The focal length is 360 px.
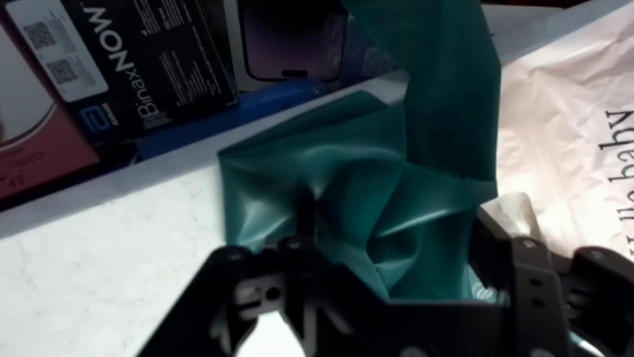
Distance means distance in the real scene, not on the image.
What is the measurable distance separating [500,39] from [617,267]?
103 mm

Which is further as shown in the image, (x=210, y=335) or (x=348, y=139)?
(x=348, y=139)

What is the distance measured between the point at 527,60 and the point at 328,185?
0.093 metres

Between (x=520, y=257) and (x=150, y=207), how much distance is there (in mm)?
144

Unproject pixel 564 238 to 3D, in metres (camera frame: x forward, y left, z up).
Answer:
(0.181, -0.122, -0.029)

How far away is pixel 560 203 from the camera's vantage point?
0.562 ft

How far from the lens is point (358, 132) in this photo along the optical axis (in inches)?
5.51

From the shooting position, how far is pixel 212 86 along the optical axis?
0.858 feet

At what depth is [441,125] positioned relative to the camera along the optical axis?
14.2cm

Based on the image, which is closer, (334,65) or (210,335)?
(210,335)

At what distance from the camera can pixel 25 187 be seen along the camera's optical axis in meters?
0.281

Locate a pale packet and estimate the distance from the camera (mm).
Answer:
[569,119], 152 mm

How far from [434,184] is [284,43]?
0.182 metres

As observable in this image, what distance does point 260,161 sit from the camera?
0.143m

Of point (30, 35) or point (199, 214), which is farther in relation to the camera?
point (30, 35)

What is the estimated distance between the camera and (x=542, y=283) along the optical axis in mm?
94

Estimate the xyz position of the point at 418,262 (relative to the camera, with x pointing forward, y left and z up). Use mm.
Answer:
(154, -42, -35)

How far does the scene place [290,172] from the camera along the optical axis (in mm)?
144
